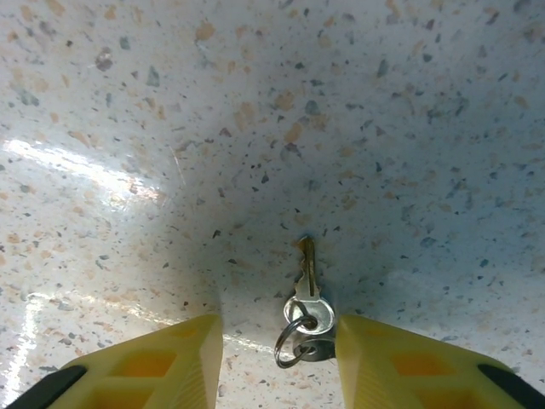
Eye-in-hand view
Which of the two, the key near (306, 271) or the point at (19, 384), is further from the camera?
The point at (19, 384).
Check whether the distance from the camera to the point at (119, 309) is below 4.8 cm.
No.
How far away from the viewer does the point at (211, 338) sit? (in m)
0.082 m.
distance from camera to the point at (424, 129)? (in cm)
7.3 cm.
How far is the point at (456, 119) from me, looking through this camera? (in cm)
7.2 cm.
